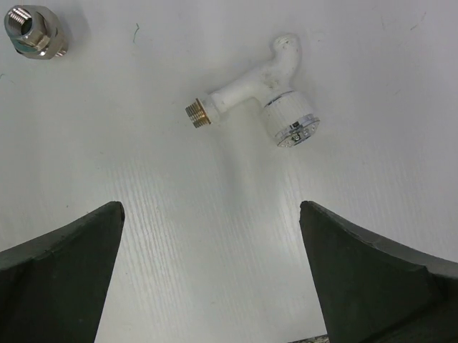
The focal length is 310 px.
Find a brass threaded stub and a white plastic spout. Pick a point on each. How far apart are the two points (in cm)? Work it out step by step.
Brass threaded stub: pixel (200, 113), depth ≈ 25.0 cm
White plastic spout: pixel (255, 82), depth ≈ 24.7 cm
Difference in the image plane ≈ 5.0 cm
Depth difference = 25.0 - 24.7 = 0.3 cm
Straight-line distance = √(difference in the image plane² + depth difference²) = √(5.0² + 0.3²) = 5.0 cm
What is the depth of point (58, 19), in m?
0.281
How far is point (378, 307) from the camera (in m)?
0.079
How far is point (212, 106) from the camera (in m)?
0.247
